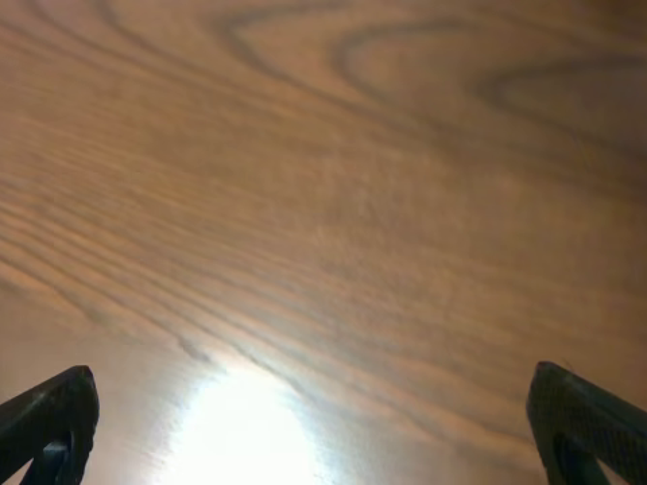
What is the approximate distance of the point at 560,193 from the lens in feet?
0.974

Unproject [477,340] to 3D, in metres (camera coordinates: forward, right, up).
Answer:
(0.300, 0.104, -0.066)

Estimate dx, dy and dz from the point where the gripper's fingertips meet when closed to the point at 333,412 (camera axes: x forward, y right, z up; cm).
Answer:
(21.5, 1.0, -8.6)

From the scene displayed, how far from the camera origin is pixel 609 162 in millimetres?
293

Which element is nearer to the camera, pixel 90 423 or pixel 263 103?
pixel 90 423

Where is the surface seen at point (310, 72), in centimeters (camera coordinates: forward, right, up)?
(32.3, -1.0, 12.6)

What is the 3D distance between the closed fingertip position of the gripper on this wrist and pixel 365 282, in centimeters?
21.9

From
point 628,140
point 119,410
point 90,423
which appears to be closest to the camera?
point 90,423

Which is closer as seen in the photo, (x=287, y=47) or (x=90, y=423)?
(x=90, y=423)

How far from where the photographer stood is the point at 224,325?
0.323 metres

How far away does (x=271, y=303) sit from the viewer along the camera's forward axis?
1.046ft

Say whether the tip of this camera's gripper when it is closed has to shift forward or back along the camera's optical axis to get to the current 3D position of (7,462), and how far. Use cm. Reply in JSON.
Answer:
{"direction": "back", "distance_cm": 2.5}

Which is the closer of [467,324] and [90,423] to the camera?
[90,423]

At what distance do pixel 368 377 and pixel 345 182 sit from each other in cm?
13.9

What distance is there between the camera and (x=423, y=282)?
1.004ft

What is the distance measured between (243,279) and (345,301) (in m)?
0.077

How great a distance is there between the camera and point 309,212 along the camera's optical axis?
1.045 feet

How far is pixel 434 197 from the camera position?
0.307 meters

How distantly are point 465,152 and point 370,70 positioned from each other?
91 mm

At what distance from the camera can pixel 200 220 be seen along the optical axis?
0.329 metres

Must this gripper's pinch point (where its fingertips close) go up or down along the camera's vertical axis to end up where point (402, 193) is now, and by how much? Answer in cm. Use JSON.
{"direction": "up", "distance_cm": 6.9}

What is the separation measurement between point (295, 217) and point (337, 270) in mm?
49

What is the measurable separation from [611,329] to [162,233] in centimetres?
32.1

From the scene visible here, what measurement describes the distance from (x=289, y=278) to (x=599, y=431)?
10.06 inches

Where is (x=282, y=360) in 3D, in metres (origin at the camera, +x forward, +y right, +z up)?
(0.316, -0.030, -0.085)

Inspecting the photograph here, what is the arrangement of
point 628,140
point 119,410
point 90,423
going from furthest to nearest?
point 119,410, point 628,140, point 90,423

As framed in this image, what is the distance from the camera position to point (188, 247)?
1.080 feet
